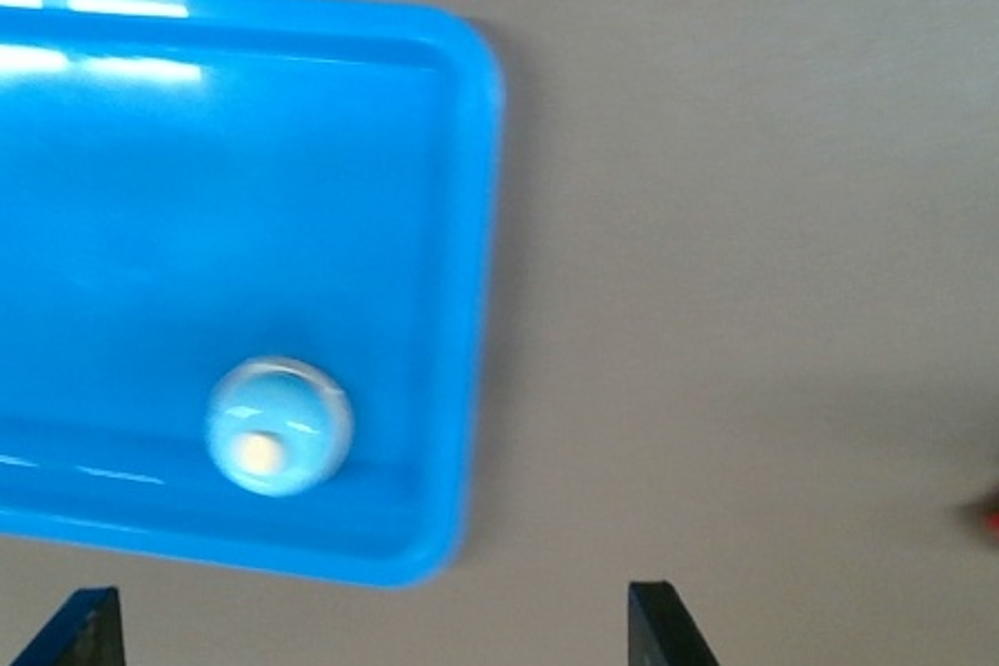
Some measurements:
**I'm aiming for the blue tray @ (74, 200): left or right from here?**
Left.

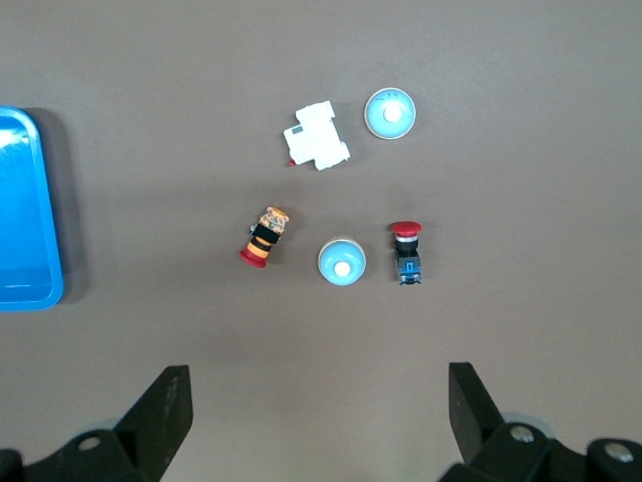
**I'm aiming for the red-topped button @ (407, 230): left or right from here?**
Right.

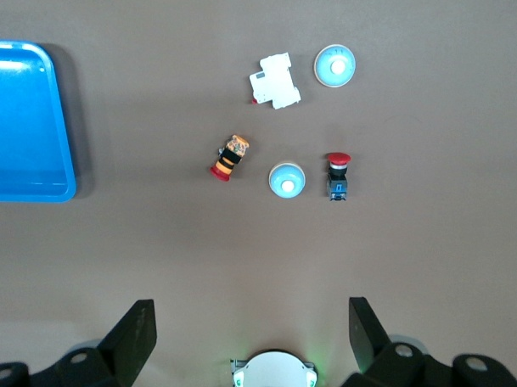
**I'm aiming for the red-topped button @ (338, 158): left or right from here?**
Right.

